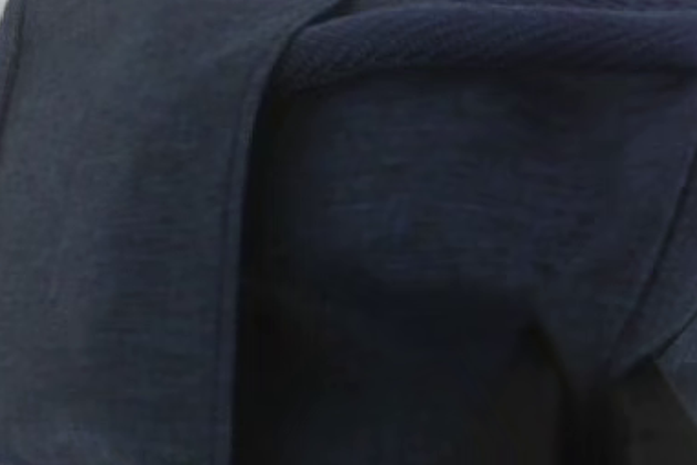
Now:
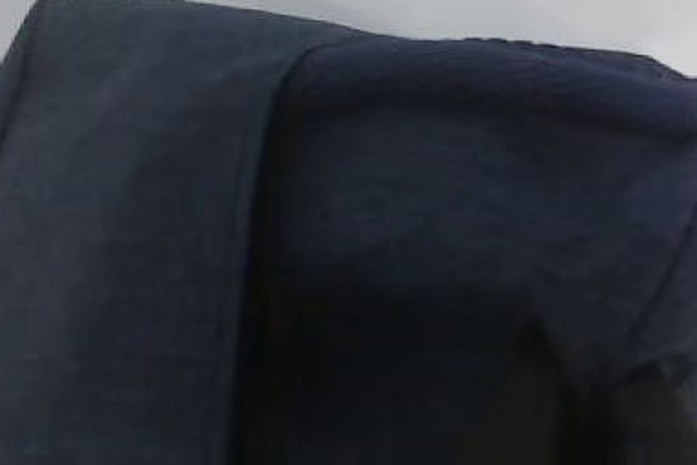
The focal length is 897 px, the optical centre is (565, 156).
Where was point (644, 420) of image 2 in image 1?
on the gripper
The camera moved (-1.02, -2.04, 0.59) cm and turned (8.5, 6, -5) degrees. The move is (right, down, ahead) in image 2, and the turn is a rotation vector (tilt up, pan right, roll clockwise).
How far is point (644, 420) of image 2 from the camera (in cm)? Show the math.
Match in image 1: it moves with the camera, so can't triangulate
Depth: about 9.2 cm
